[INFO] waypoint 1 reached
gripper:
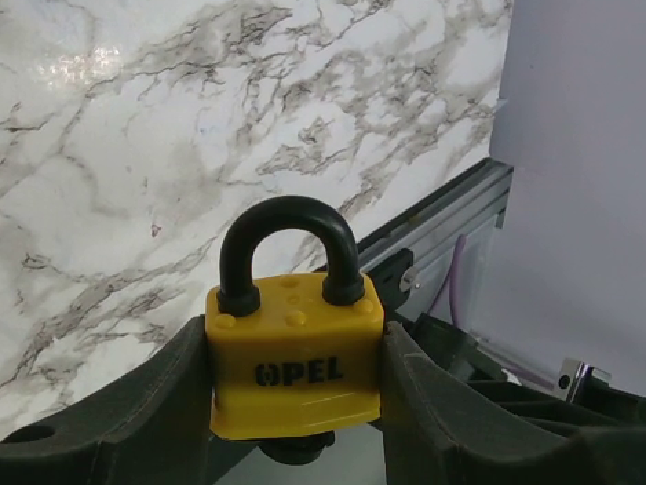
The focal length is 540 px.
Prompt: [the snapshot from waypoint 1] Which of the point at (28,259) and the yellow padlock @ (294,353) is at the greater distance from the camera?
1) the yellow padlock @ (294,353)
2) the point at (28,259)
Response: 2

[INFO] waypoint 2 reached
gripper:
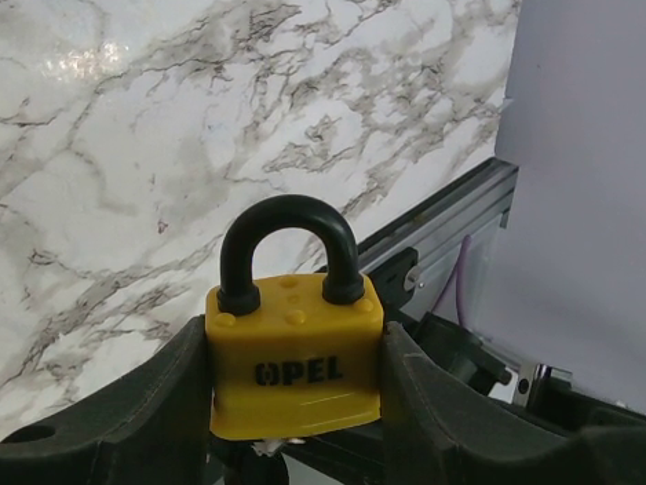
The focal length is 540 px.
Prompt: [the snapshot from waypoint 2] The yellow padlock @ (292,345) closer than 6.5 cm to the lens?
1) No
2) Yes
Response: 1

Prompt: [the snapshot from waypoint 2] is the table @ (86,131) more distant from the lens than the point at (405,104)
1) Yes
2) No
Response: 2

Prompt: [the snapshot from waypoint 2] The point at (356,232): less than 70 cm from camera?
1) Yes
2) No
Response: 1

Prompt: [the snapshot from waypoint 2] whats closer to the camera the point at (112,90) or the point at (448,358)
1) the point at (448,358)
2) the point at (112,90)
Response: 2

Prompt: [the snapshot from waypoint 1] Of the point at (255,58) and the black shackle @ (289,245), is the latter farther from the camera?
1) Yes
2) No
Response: 1

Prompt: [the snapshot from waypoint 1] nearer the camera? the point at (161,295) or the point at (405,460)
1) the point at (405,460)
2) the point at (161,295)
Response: 1

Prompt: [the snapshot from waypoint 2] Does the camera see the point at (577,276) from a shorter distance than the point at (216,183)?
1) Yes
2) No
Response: 2

